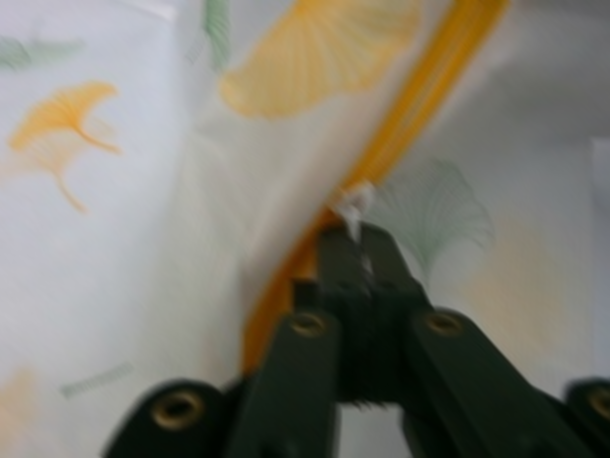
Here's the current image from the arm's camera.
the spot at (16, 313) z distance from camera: 15.0 cm
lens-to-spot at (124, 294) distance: 15.2 cm
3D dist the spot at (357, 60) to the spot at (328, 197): 3.2 cm
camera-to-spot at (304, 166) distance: 9.6 cm
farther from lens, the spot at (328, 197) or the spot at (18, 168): The spot at (18, 168)
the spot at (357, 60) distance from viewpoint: 9.2 cm
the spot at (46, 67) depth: 24.4 cm
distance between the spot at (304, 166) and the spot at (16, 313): 12.5 cm
